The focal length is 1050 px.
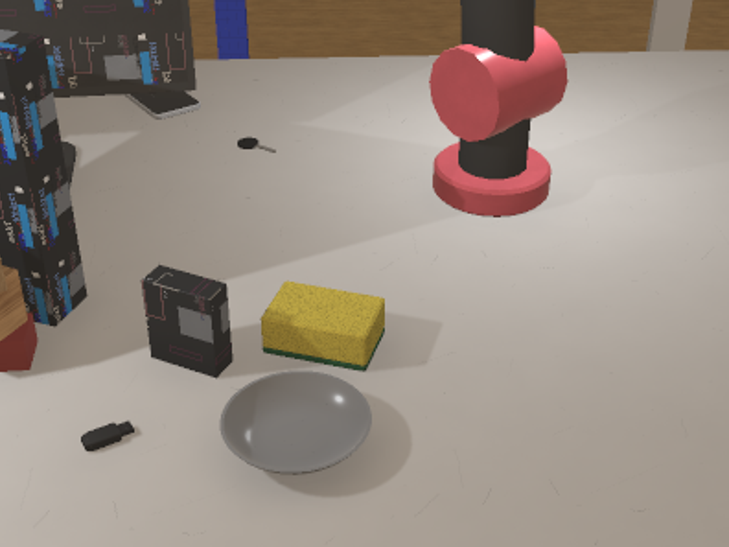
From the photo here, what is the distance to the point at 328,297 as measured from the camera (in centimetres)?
99.4

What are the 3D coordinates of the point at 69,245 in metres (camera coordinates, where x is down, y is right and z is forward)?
(-0.027, -0.283, 1.016)

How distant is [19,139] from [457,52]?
0.47 metres

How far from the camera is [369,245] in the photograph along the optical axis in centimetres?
114.7

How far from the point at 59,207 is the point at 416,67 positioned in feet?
2.38

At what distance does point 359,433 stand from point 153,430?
17.7 cm

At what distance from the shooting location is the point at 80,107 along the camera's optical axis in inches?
56.71

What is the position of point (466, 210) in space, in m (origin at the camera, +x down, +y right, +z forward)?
(-0.072, 0.117, 1.200)

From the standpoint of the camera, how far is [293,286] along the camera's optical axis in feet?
3.31

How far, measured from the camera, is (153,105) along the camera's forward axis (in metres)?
1.43

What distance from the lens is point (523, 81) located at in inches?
44.40

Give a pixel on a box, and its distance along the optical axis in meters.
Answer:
(188, 321), 0.935 meters

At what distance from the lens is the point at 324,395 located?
3.018ft

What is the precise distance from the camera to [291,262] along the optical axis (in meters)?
1.12
